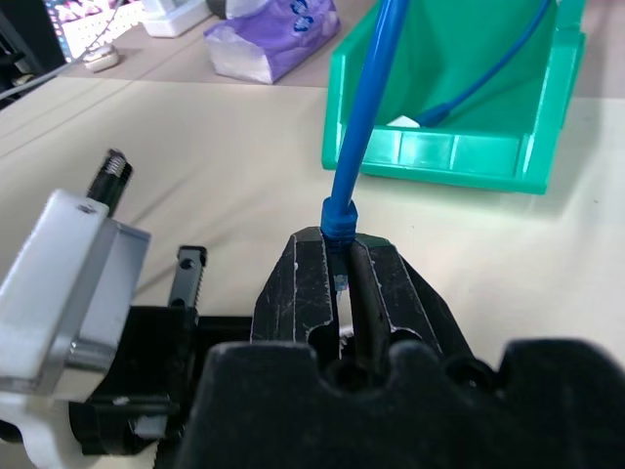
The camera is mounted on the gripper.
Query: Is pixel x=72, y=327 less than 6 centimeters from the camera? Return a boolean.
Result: False
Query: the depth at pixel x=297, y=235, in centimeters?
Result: Approx. 9.5 centimeters.
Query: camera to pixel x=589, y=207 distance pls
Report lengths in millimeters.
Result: Approx. 203 millimeters.
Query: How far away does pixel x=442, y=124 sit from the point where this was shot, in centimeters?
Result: Approx. 28.3 centimeters.
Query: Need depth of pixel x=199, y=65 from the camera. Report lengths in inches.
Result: Approx. 18.9 inches.
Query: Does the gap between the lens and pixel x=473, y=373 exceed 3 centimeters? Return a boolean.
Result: True
